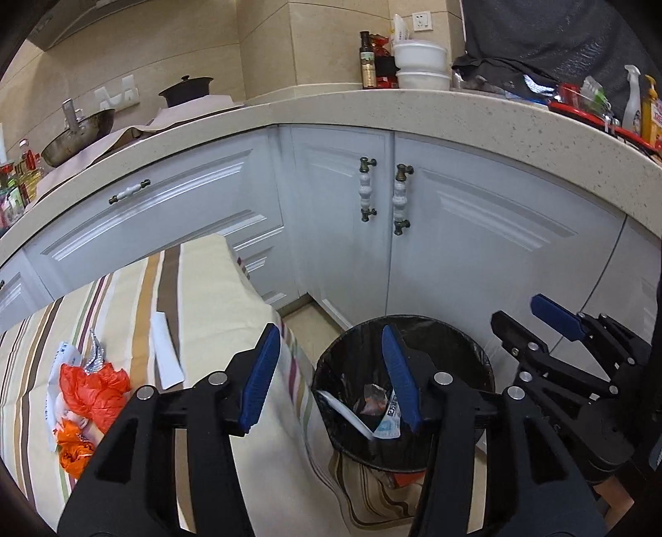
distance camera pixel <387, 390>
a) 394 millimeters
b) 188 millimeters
a

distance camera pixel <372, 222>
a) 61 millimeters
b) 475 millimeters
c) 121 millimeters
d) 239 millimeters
b

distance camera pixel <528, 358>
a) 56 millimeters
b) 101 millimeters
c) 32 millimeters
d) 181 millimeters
b

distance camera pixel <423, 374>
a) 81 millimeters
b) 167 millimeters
a

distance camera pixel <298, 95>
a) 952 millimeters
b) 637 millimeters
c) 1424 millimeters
b

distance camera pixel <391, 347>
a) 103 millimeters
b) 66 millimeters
a

